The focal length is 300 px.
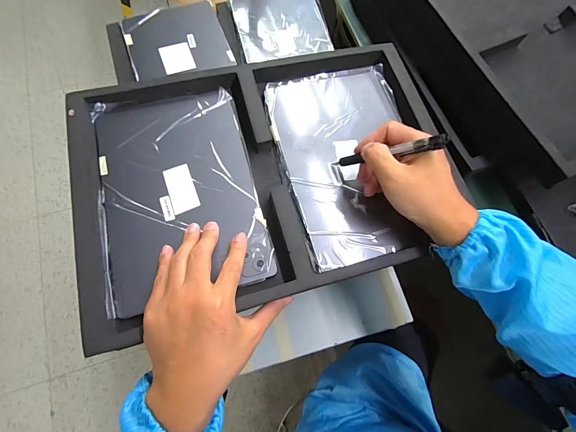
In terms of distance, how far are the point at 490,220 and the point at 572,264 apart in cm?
9.2

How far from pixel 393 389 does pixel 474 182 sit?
37.9 cm

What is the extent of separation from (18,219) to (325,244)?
1.254m

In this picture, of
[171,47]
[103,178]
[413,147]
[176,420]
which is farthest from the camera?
[171,47]

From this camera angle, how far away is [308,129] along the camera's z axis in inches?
15.63

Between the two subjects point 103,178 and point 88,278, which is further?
point 103,178

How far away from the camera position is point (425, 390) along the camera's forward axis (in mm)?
554

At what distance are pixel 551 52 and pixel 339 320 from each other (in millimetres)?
530

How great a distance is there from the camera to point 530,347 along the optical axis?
0.893 ft

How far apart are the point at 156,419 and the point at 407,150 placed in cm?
32.9

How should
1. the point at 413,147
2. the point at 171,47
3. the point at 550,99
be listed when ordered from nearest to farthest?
the point at 413,147
the point at 550,99
the point at 171,47

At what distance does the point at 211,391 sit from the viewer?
0.258m

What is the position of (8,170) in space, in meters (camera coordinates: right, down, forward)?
(-1.080, -0.178, 1.161)

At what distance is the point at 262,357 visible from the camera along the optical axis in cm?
49.4

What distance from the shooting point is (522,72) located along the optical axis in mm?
432

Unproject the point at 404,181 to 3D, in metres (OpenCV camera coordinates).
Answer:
(0.111, -0.033, 0.287)

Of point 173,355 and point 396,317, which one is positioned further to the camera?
point 396,317

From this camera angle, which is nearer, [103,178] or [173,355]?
[173,355]

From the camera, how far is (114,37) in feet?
1.740

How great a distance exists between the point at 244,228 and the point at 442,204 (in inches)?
8.04

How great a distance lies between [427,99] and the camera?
48.7 cm

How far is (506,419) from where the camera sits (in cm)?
55.6

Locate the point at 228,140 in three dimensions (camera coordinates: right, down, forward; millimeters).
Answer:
(-74, -94, 376)
